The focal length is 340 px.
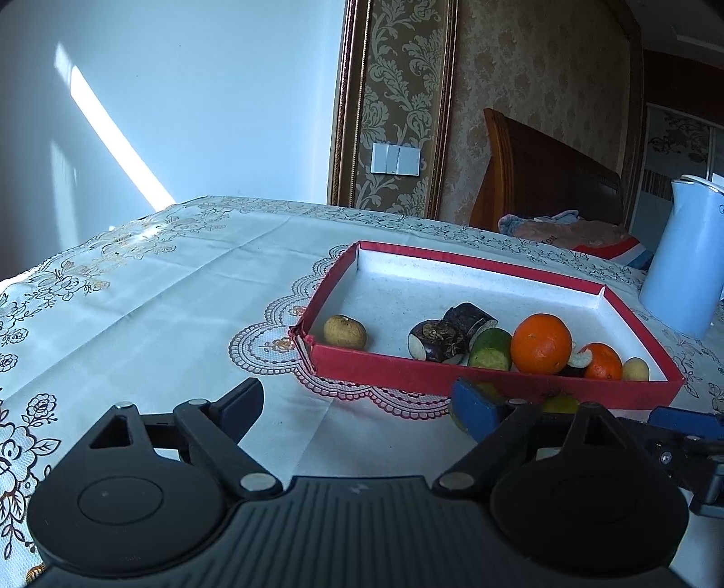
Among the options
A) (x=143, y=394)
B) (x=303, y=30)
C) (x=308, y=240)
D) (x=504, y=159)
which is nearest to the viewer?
(x=143, y=394)

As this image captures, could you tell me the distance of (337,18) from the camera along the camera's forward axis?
2.228 ft

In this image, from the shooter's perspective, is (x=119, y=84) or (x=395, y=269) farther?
(x=119, y=84)

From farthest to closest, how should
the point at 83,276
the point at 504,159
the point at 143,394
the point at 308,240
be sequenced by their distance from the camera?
the point at 504,159, the point at 308,240, the point at 83,276, the point at 143,394

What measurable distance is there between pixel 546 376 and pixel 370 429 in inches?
4.51

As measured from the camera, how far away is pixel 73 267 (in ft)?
1.086

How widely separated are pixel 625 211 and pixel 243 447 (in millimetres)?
3379

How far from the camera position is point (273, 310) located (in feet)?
0.958

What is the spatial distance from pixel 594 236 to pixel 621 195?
55.34 inches

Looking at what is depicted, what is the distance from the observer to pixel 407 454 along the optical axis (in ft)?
0.557

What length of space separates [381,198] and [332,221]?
0.471 meters

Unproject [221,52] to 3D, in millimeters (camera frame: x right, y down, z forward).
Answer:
(-347, -636, 639)

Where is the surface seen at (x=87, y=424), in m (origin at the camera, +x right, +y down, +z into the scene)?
(-0.163, 0.074, 0.146)

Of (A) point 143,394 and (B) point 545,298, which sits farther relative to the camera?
(B) point 545,298

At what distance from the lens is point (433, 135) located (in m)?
0.981

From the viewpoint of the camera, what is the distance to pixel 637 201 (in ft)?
7.880

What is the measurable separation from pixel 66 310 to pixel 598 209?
2.402 m

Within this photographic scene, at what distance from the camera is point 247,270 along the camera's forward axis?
0.362 m

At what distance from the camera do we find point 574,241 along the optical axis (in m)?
1.061

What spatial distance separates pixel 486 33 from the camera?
0.938 m

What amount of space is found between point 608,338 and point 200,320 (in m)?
0.407

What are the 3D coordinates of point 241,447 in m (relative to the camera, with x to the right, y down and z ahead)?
(-0.062, 0.078, 0.162)

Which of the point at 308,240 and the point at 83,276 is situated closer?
the point at 83,276
